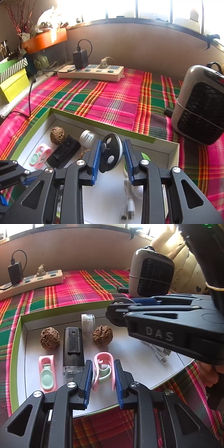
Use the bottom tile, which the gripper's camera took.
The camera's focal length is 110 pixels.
Query: Can you tell whether the white cap near (88, 321) is broader than 2 inches?
Result: no
Query: What distance is there between the black rectangular lighter-like block near (73, 348) and the white cap near (88, 321) (inches)? Number only.
Result: 1.9
Query: The matching pink-and-mint clip near (47, 372) or the black rectangular lighter-like block near (73, 348): which one is farther away from the camera?
Result: black rectangular lighter-like block
Query: Tell me the actual length of the white cap near (88, 321). [inches] Number only.
Result: 1.1
Query: Kindly provide the distance between the mint-green curl near (103, 371) and the matching pink-and-mint clip near (47, 372). [inches] Number only.
Result: 2.3
